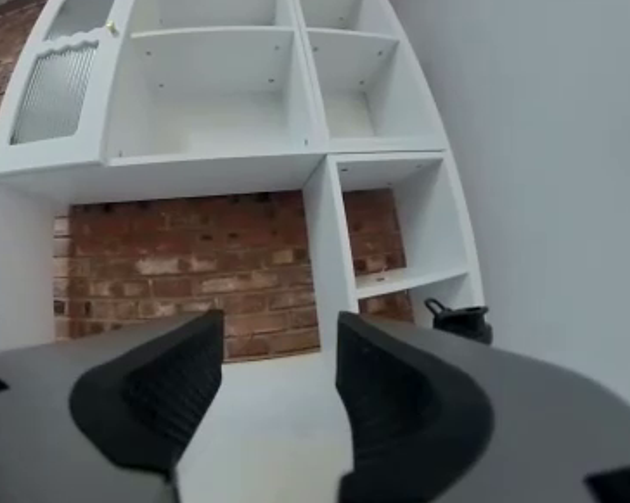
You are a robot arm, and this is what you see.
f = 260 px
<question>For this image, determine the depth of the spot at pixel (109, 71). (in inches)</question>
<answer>Roughly 12.8 in from the viewpoint.</answer>
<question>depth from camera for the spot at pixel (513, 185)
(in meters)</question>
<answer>Looks like 0.663 m.</answer>
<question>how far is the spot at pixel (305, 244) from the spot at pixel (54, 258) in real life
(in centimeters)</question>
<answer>74.5 cm or so.</answer>
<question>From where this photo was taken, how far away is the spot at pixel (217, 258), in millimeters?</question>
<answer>680 mm from the camera.</answer>
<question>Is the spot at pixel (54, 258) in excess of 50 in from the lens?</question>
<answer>no</answer>
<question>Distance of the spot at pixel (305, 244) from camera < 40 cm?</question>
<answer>no</answer>
